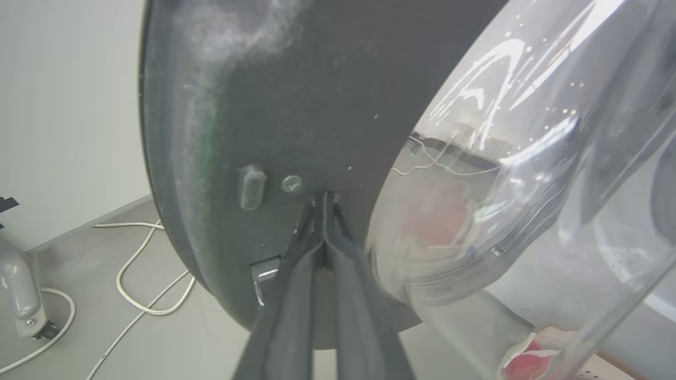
| closest to lens, pixel (130, 286) or pixel (88, 365) | Pixel (88, 365) |
| pixel (85, 263) depth (from camera) | 66 cm |
| direct distance pixel (85, 263)–pixel (97, 249) | 4 cm |
